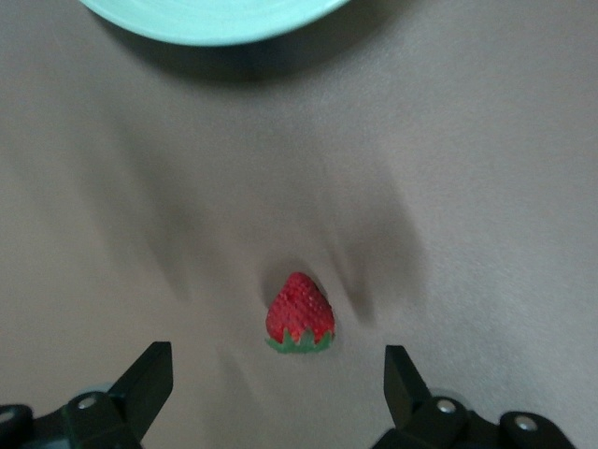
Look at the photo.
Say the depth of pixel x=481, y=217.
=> 15.6 cm.
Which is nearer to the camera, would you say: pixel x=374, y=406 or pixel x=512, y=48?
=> Pixel x=512, y=48.
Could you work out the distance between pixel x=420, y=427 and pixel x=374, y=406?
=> 9.6 cm.
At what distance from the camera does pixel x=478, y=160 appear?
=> 15.2 cm.
